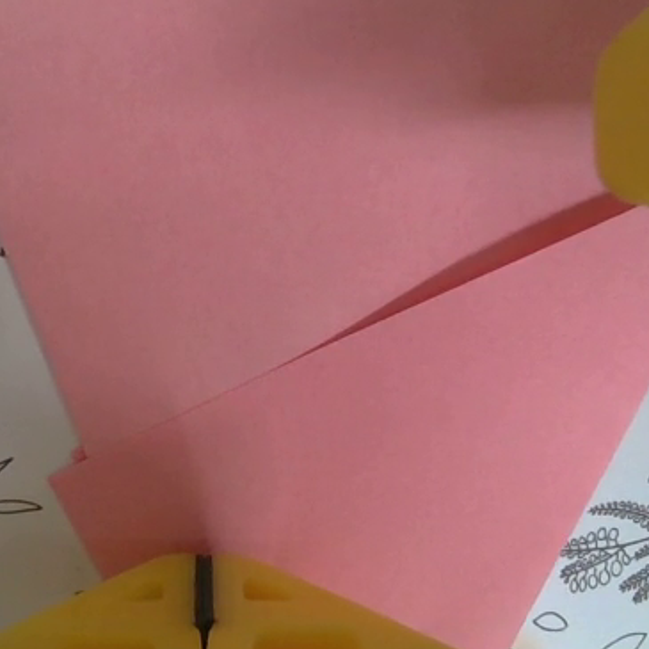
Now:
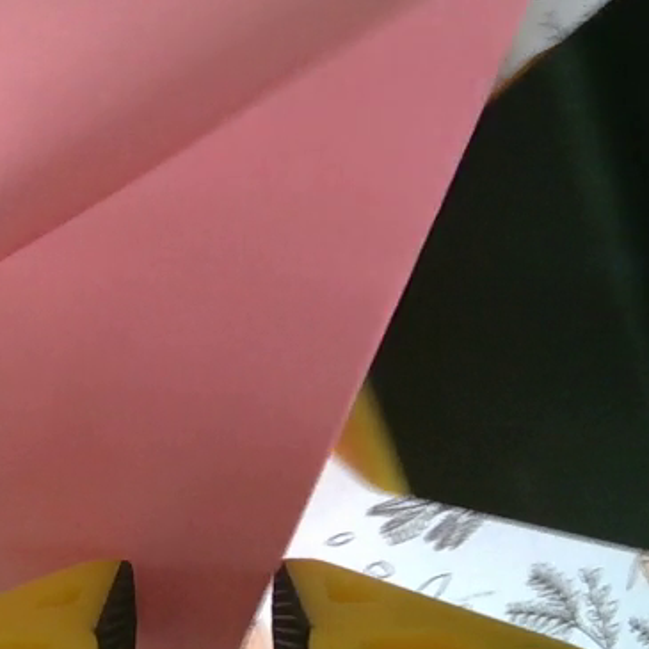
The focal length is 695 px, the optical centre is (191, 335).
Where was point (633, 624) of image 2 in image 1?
out of view
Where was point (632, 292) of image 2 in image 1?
out of view
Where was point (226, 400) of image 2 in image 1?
moved
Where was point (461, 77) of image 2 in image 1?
moved
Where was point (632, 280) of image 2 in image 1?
out of view
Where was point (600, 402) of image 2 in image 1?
out of view
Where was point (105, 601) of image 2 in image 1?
on the gripper
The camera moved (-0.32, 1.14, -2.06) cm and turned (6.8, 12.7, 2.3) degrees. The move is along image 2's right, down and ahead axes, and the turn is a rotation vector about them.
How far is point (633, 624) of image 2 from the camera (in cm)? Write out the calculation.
Same point in image 1: out of view, so can't triangulate
Estimated depth ≈ 17.5 cm
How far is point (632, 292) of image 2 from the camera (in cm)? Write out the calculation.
Same point in image 1: out of view, so can't triangulate
Estimated depth ≈ 7.0 cm
